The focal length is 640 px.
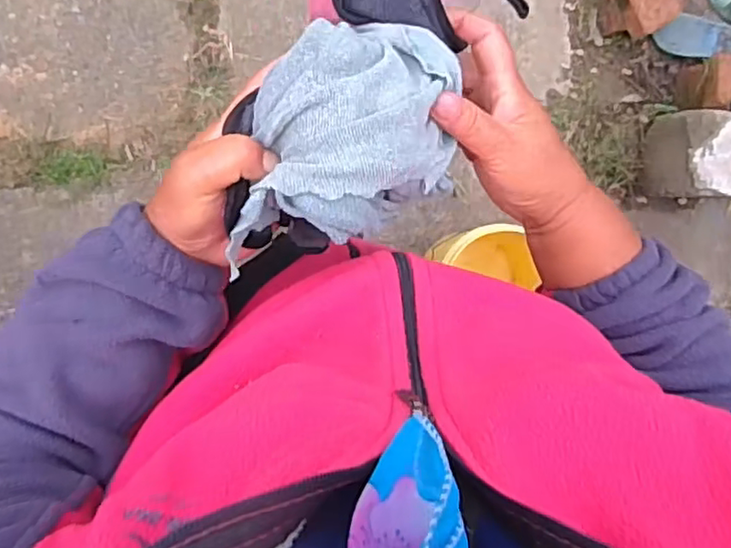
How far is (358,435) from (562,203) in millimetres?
232

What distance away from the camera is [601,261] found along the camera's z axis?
0.41 m

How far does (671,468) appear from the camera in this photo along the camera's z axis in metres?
0.25

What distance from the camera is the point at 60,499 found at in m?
0.32

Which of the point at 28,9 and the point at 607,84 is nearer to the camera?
the point at 28,9

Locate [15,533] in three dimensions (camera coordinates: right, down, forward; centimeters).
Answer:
(-15.0, 11.1, 27.8)

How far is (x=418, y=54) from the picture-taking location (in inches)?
14.30

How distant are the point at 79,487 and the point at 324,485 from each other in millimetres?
204

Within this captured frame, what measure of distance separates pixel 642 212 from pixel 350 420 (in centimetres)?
149.5

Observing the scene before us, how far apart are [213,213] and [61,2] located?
121.8 cm

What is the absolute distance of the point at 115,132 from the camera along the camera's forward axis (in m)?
1.36

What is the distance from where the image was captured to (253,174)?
34.0 centimetres

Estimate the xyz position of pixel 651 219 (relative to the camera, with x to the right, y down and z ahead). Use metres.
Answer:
(0.701, -0.135, 1.570)

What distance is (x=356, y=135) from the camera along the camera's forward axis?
32.4cm

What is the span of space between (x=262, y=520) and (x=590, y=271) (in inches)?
11.78

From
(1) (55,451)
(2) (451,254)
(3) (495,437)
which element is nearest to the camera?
(3) (495,437)

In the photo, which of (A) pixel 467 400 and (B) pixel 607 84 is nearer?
(A) pixel 467 400

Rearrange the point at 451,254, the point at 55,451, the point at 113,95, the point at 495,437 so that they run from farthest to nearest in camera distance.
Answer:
the point at 113,95
the point at 451,254
the point at 55,451
the point at 495,437

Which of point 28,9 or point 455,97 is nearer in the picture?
point 455,97

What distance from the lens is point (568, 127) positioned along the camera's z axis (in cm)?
145.4

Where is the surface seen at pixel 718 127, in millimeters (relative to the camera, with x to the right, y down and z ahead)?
(729, -302, 1316)

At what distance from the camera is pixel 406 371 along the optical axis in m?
0.32
